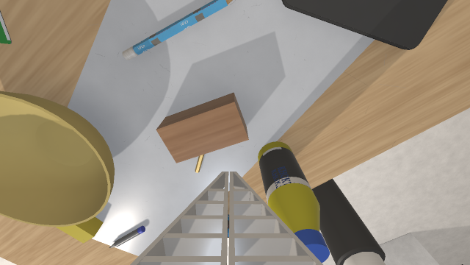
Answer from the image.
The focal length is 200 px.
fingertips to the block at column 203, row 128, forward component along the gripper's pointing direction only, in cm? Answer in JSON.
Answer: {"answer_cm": 12.0}
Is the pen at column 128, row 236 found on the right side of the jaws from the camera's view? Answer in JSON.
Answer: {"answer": false}
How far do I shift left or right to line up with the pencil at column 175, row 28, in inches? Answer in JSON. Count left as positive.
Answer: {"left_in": 2.2}
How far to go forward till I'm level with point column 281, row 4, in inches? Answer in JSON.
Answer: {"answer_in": 5.9}
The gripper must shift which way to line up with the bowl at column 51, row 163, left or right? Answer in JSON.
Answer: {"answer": "left"}
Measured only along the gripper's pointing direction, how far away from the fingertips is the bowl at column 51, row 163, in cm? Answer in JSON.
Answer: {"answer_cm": 15.4}
